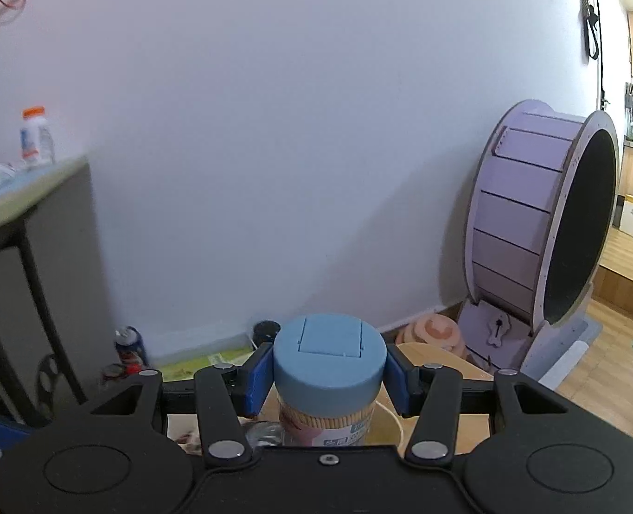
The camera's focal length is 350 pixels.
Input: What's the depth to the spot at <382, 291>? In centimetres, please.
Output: 106.3 cm
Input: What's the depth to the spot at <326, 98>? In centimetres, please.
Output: 74.5 cm
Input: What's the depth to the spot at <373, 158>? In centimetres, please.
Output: 86.7 cm
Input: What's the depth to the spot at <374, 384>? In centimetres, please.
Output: 11.6 cm
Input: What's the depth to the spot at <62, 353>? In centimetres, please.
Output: 53.5 cm
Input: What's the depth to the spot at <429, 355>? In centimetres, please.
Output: 36.0 cm
